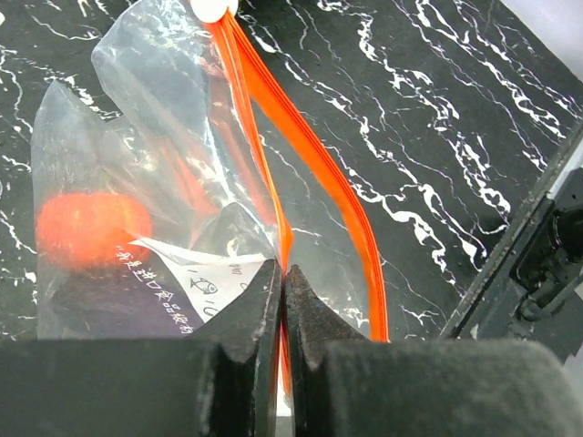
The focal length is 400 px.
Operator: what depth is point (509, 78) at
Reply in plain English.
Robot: It's roughly 52.6 centimeters from the lens.
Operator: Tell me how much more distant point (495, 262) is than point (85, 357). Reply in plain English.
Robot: Approximately 40.5 centimeters.
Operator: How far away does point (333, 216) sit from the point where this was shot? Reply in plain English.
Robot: 39.5 centimeters or so.
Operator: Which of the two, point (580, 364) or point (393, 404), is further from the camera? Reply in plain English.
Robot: Farther: point (580, 364)
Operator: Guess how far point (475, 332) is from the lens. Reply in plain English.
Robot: It's roughly 40.9 centimeters from the lens.
